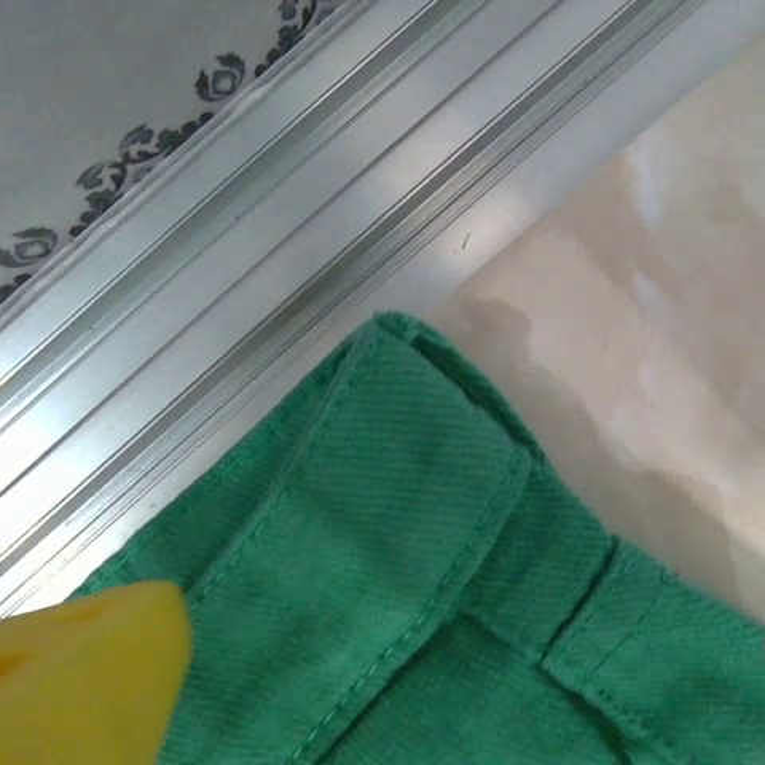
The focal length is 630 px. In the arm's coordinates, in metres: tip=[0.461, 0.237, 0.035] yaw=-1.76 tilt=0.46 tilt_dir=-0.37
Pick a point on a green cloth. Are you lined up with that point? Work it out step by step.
Green cloth: pixel (405, 590)
Going straight down, the gripper lands at: (476, 604)
Error right in the image ≈ -0.012 m
Error up in the image ≈ 0.002 m
Image right, in the arm's axes = (cos(yaw), sin(yaw)) = (cos(-1.76), sin(-1.76)) = (-0.188, -0.982)
Image up, in the arm's axes = (-sin(yaw), cos(yaw)) = (0.982, -0.188)
Move = error right × image right + error up × image up = -0.012 × (-0.188, -0.982) + 0.002 × (0.982, -0.188) = (0.004, 0.011) m
Goal = tip + move = (0.461, 0.237) + (0.004, 0.011) = (0.465, 0.248) m
Distance to move = √(0.004² + 0.011²) = 0.012 m
Lined up (within 0.02 m)? 0.012 < 0.02, so yes
